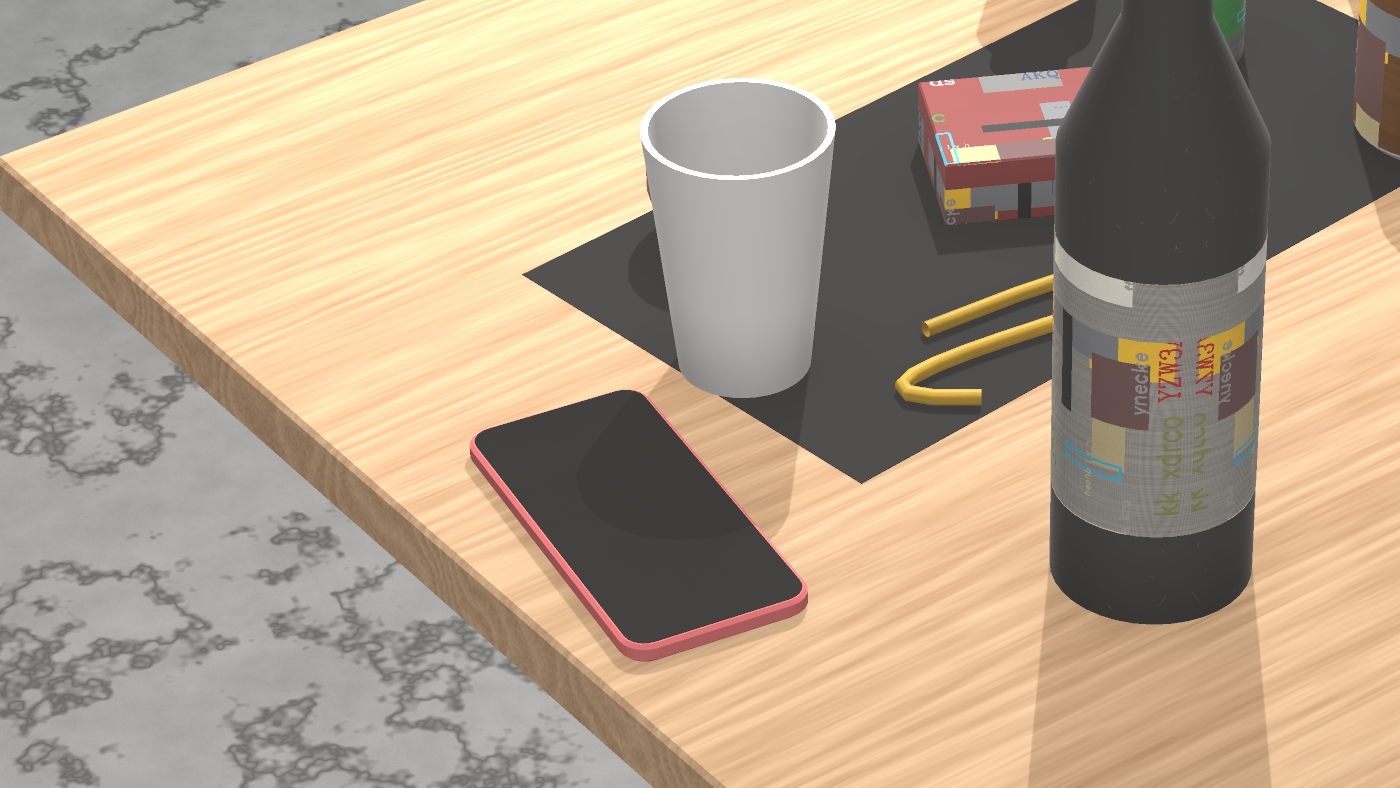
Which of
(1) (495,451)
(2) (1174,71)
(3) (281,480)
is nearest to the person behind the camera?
(2) (1174,71)

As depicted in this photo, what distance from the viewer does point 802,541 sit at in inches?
69.62

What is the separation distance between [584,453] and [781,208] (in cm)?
12.2

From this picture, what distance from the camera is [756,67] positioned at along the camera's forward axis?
6.764ft

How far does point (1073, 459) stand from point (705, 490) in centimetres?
16.0

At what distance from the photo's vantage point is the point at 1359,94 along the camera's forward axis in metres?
1.983

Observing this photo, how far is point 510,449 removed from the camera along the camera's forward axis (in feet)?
5.939

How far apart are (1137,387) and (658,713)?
0.209 m

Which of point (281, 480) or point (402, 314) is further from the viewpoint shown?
point (281, 480)

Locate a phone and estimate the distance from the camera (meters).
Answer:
[638, 525], 1.766 meters

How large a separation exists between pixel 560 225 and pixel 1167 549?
369 millimetres

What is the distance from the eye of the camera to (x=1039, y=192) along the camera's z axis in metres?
1.944

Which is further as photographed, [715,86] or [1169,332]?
[715,86]

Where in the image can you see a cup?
(740,227)

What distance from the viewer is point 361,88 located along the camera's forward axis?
2.057 metres

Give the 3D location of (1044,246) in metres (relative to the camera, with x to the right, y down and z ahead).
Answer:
(0.143, -0.061, 1.933)

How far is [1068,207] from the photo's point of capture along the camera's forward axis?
1641 mm

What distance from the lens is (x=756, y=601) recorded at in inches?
67.89

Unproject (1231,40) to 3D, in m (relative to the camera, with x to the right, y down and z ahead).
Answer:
(0.233, -0.155, 2.042)
